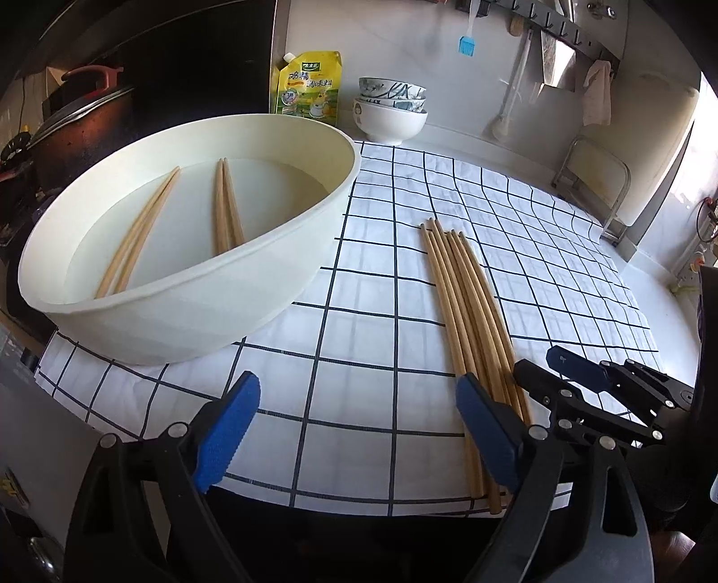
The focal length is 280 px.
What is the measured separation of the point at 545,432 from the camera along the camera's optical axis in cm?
6.5

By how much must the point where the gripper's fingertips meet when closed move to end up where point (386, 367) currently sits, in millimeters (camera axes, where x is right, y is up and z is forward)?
(17, -5, 30)

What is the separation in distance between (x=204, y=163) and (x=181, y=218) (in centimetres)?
12.4

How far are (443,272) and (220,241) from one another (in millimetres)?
173

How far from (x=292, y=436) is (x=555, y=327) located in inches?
9.10

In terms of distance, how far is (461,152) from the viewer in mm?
494

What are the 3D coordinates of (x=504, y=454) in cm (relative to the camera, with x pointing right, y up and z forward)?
(4.5, -4.8, 6.7)

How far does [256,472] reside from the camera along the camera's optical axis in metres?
0.108

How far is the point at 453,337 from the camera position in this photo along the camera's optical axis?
0.176 meters

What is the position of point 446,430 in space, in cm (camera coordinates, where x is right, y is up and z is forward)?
(4.9, -7.3, 13.8)

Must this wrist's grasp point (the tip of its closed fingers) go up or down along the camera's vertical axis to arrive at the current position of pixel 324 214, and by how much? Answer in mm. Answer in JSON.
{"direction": "up", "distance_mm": 76}

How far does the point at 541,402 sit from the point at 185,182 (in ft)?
1.194

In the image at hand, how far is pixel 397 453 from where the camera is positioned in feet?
0.414

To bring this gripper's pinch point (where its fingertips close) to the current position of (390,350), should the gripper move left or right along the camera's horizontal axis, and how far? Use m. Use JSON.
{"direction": "right", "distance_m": 0.020}

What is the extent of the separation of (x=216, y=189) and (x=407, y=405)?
0.243 m

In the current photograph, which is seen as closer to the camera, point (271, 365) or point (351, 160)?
point (271, 365)

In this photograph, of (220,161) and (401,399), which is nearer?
(401,399)

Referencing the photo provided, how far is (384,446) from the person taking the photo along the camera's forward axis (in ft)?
0.420

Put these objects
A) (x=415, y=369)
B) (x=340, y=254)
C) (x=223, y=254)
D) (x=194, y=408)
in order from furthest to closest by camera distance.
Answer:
(x=340, y=254), (x=415, y=369), (x=194, y=408), (x=223, y=254)

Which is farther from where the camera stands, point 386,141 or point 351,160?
point 386,141

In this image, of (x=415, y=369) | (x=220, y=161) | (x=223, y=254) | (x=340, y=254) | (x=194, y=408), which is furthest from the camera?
(x=220, y=161)

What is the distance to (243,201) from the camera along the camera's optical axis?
21.7 centimetres

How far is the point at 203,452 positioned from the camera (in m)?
0.062

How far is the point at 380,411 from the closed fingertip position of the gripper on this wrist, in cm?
3.0

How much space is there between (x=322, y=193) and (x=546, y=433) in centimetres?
24.2

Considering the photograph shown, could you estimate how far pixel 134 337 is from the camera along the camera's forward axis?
91 millimetres

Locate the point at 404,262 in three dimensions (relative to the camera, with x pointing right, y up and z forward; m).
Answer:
(0.037, 0.032, 0.223)
